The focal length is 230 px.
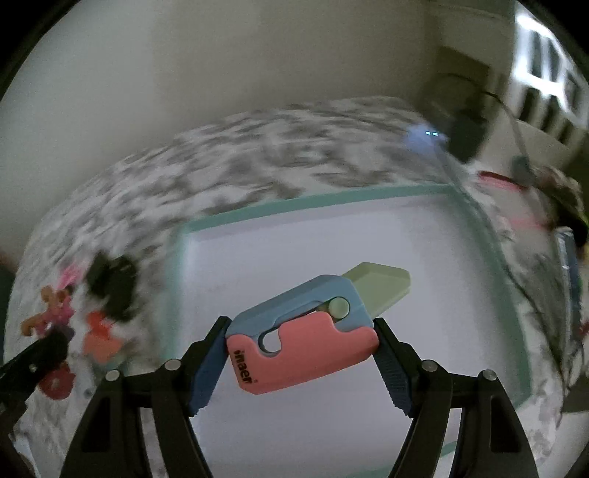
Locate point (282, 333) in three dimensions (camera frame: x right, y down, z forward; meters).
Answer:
(-0.007, 0.034, 0.098)

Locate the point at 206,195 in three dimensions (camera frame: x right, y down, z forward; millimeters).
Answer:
(-114, -78, 257)

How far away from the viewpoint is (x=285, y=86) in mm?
378

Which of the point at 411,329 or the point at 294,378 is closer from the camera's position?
the point at 294,378

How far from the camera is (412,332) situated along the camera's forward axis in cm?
16.1

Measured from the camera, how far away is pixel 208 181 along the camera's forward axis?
0.900 feet

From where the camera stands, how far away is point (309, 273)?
197 millimetres

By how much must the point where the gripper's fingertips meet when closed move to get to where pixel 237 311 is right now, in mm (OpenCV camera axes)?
(-53, 8, 57)

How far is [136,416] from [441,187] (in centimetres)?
29.2

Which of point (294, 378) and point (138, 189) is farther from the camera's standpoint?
point (138, 189)

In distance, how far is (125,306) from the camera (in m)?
0.191

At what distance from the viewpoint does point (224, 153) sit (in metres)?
0.307

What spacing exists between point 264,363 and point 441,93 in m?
0.604

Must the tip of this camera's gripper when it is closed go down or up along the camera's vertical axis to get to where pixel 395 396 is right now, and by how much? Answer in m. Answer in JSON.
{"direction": "down", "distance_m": 0.018}

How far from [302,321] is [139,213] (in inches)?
12.07

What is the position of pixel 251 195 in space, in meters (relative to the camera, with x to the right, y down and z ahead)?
(-0.055, -0.074, 0.253)

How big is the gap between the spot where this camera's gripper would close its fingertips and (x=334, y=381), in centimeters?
6.5

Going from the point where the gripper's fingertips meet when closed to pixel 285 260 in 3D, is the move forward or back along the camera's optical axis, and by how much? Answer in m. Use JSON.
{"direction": "forward", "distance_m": 0.076}

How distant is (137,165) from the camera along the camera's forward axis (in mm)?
351

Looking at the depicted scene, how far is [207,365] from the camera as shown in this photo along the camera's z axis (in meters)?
0.077

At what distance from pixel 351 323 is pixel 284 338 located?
0.031m

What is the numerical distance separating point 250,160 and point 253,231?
12.6cm

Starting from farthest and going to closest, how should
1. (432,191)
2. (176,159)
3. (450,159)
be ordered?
1. (176,159)
2. (450,159)
3. (432,191)

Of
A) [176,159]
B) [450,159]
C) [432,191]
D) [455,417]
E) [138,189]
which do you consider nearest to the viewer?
[455,417]

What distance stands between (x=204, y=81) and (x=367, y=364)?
0.546 metres

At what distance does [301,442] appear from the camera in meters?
0.129
